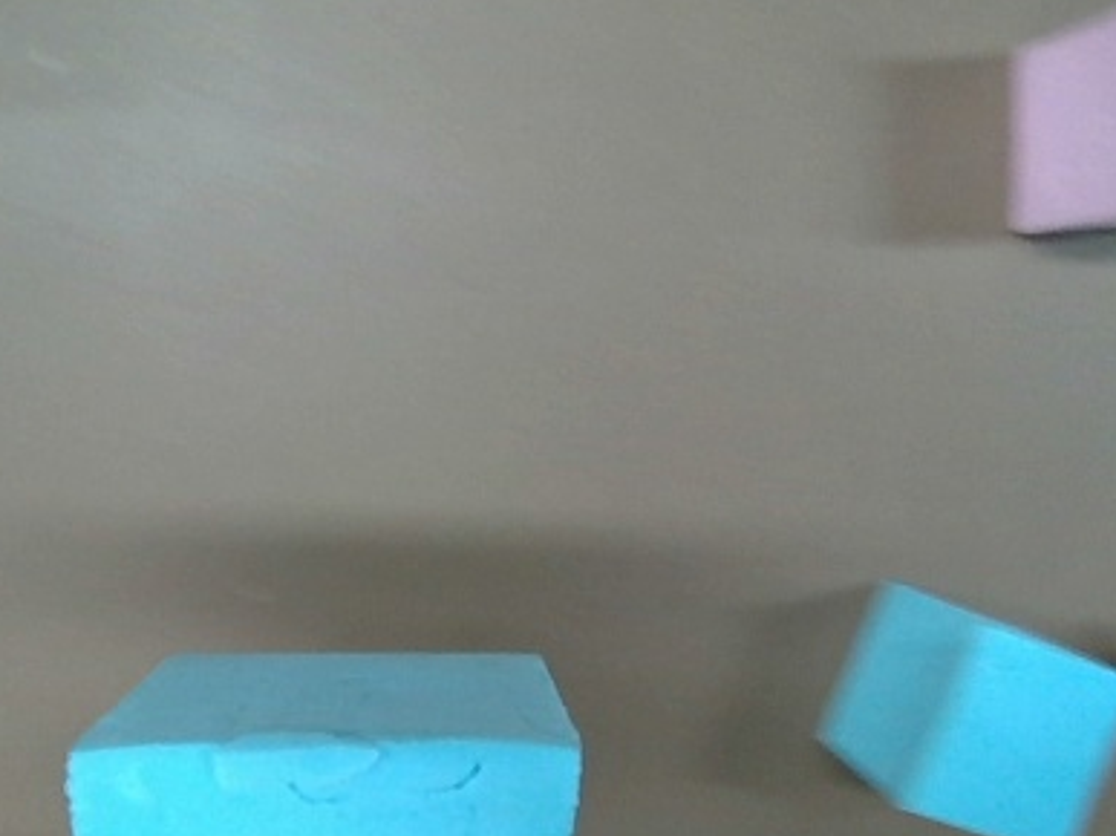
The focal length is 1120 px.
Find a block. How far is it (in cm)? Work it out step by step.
Pixel: (967, 719)
Endpoints: (937, 819), (1015, 630)
Apparent size = sqrt((1015 - 937)**2 + (819 - 630)**2) = 204 px
Physical size ~ 6.2 cm
Distance = focal length * physical size / apparent size = 1120 * 6.2 / 204 = 34.0 cm
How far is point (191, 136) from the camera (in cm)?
35.2
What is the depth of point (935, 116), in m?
0.373
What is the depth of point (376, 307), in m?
0.365
